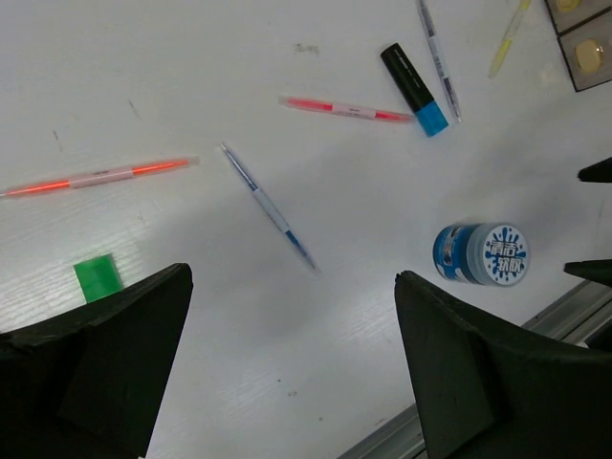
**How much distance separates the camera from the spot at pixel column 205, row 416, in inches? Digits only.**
13.0

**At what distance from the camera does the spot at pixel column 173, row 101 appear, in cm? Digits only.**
32.9

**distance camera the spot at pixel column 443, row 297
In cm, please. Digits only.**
10.8

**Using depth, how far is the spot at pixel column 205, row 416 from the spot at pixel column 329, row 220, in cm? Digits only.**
21.3

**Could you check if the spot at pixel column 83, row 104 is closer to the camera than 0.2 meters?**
nope

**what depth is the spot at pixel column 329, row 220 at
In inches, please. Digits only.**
14.8

